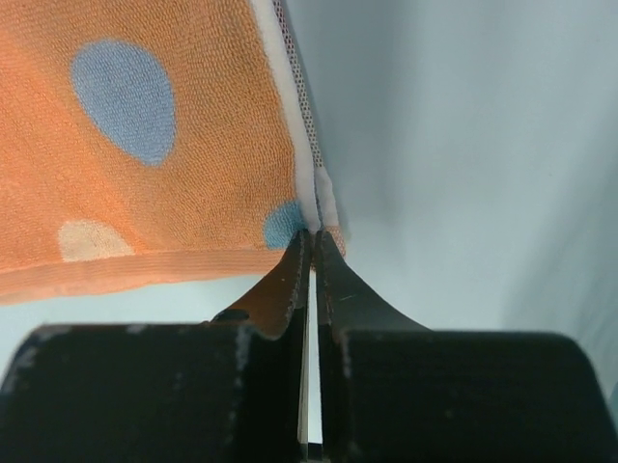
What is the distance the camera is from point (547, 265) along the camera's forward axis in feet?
0.464

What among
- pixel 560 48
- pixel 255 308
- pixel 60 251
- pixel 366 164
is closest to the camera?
pixel 255 308

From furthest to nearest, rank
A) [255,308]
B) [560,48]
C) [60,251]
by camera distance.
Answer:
1. [60,251]
2. [560,48]
3. [255,308]

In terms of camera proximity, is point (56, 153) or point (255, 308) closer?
point (255, 308)

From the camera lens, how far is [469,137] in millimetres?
125

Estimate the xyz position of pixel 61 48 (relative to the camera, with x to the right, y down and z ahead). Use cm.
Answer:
(-8.8, -6.1, 12.8)

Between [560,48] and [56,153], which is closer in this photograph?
[560,48]

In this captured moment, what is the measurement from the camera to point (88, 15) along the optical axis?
12.0 centimetres

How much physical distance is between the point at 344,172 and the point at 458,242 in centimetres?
5.3

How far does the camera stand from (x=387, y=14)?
11.2 centimetres

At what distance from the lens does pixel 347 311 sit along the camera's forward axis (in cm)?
7.9

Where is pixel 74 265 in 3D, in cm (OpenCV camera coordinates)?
(-12.4, 2.1, 19.1)

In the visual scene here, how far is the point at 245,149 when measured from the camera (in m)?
0.139

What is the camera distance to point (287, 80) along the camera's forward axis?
0.125 meters

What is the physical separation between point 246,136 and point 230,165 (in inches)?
0.55

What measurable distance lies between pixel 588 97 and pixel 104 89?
162mm

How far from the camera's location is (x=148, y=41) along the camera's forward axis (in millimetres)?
123

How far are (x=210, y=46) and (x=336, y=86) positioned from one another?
0.142 ft

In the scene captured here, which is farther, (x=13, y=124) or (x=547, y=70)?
(x=13, y=124)

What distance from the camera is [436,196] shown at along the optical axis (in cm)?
13.7

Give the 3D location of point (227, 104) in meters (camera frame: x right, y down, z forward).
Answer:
(-0.030, -0.043, 0.131)

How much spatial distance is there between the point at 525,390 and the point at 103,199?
177 millimetres

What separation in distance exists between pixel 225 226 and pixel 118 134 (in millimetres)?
55
